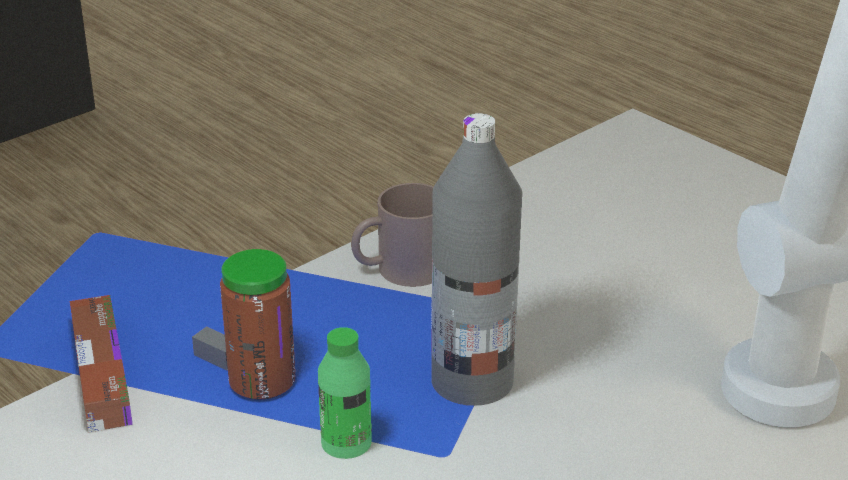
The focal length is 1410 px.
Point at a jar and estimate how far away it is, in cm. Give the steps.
Location: (258, 324)
Edge pixels: (251, 249), (265, 398)
Size in the image = sqrt((265 - 251)^2 + (398 - 249)^2) = 150 px
Physical size: about 15.8 cm
Depth = focal length * physical size / size in the image = 1410 * 15.8 / 150 = 148.5 cm
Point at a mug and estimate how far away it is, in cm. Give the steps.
Location: (401, 235)
Edge pixels: (391, 282), (393, 186)
Size in the image = sqrt((393 - 391)^2 + (282 - 186)^2) = 96 px
Physical size: about 11.3 cm
Depth = focal length * physical size / size in the image = 1410 * 11.3 / 96 = 166.0 cm
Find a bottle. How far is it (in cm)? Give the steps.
Location: (344, 396)
Edge pixels: (319, 394), (370, 391)
Size in the image = sqrt((370 - 319)^2 + (394 - 391)^2) = 51 px
Physical size: about 4.9 cm
Depth = focal length * physical size / size in the image = 1410 * 4.9 / 51 = 135.5 cm
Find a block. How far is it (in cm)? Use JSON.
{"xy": [210, 347], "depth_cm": 151.6}
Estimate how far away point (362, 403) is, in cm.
137.1
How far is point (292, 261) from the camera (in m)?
3.117
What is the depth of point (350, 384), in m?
1.351
